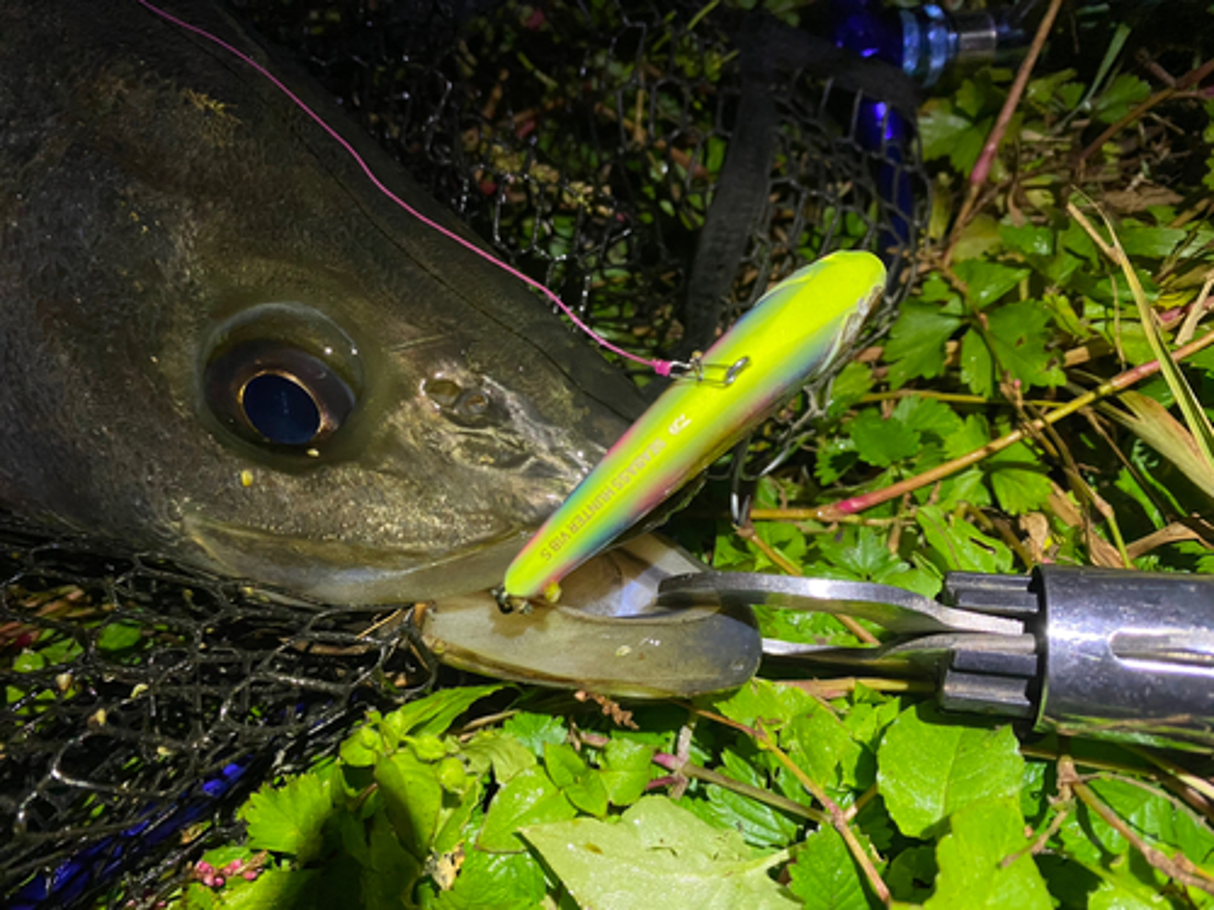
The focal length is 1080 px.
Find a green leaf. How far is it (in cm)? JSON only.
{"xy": [943, 768], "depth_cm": 21.5}
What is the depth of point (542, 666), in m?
0.211
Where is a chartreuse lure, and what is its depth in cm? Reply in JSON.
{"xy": [705, 413], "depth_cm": 19.3}
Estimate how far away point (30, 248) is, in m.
0.240
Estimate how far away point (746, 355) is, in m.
0.192
